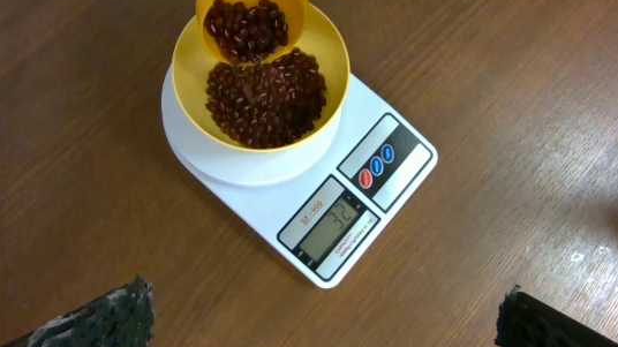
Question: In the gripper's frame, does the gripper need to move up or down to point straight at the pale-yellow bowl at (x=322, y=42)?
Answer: up

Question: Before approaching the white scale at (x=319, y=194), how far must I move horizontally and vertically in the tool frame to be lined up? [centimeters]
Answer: left by 0.9cm / down by 7.4cm

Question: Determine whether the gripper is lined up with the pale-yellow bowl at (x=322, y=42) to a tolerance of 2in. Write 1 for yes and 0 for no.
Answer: 1

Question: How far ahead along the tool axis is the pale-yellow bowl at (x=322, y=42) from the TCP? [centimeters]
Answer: approximately 22.8cm

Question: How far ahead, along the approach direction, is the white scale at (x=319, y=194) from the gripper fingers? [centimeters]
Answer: approximately 19.6cm

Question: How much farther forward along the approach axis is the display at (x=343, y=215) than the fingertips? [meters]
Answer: approximately 0.191m

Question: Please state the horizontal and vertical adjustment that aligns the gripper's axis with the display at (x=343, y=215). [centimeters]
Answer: right by 1.0cm / down by 9.0cm

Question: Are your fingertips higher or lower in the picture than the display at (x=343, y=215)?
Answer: lower

